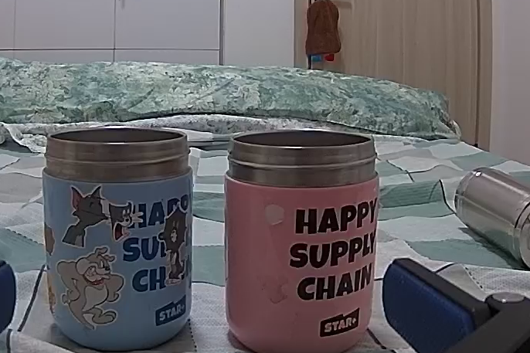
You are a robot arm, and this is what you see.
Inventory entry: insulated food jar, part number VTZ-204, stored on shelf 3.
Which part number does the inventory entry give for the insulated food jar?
The part number given is VTZ-204.
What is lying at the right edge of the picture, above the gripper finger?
It is a silver metal container lying on its side.
To grasp the blue cartoon cup seen at (117, 238), what opening width is needed? Answer in cm. Reply in plain English.
Maybe 7.9 cm.
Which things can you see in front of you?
two open containers, a metal container, bedding, a wooden door, white cabinets
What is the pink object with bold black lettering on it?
a steel-rimmed cup
